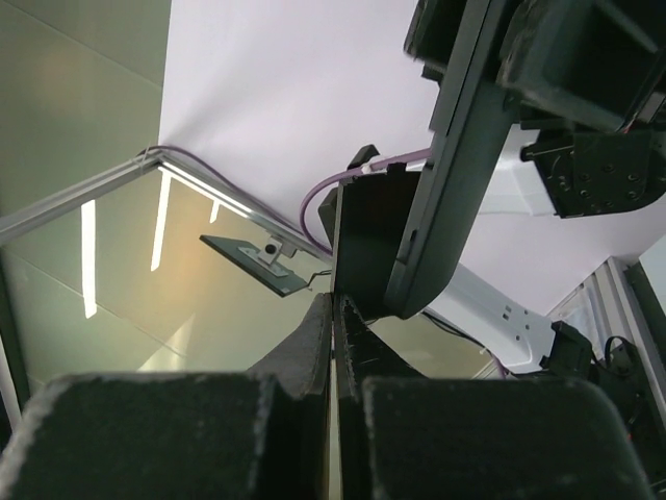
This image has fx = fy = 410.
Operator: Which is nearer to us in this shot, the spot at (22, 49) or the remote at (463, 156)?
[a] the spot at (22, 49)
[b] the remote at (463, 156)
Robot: [b] the remote at (463, 156)
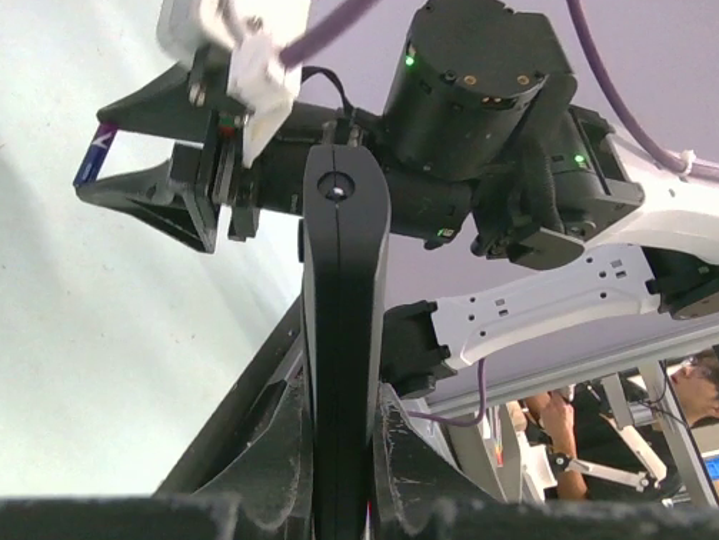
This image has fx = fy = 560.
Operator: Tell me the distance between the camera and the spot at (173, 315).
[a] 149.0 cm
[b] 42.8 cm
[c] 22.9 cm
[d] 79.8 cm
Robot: [b] 42.8 cm
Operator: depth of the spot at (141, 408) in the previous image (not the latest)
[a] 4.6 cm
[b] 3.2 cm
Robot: [b] 3.2 cm
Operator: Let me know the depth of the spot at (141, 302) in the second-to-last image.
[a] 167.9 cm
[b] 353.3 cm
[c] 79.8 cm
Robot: [a] 167.9 cm
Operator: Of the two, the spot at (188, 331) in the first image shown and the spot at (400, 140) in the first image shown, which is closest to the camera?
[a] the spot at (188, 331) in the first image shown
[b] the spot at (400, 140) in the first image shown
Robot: [b] the spot at (400, 140) in the first image shown
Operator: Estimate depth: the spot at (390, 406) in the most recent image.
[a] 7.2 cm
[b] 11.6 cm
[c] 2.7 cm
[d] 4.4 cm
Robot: [b] 11.6 cm
